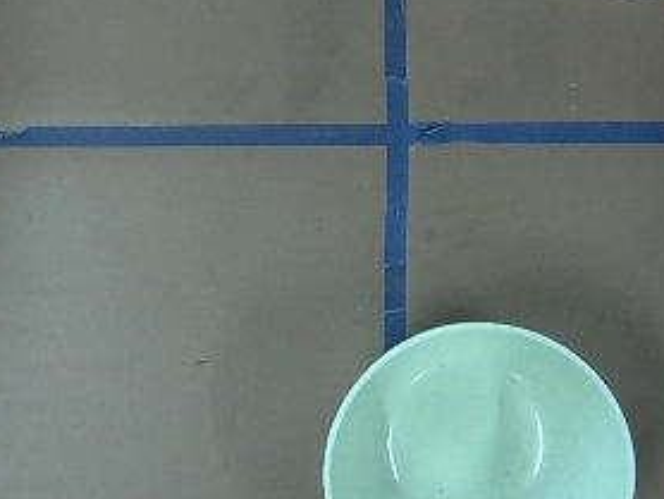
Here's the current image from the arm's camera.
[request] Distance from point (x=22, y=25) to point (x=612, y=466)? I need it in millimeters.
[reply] 335 mm
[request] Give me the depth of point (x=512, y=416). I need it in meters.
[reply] 0.536 m
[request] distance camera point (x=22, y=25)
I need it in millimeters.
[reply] 512 mm
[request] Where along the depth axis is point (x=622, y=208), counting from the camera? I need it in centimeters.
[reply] 52.6 cm
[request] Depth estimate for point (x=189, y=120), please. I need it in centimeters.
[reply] 51.9 cm
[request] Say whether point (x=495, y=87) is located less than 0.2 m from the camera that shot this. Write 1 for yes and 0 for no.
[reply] 0
